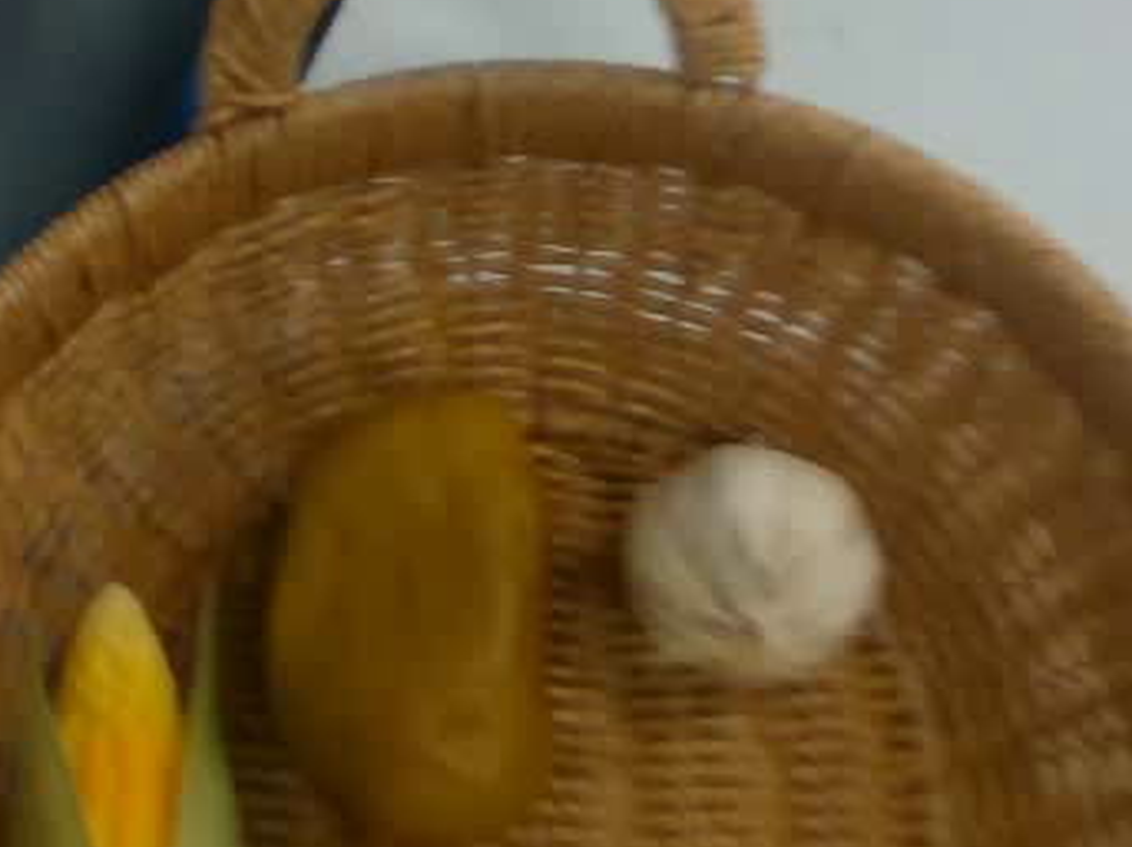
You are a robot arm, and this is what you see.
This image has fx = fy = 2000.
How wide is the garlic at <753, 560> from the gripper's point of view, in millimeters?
47 millimeters

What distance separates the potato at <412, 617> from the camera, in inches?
14.6 inches

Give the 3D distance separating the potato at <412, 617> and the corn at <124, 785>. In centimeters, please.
6.3 centimeters

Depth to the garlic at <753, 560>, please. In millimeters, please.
377 millimeters

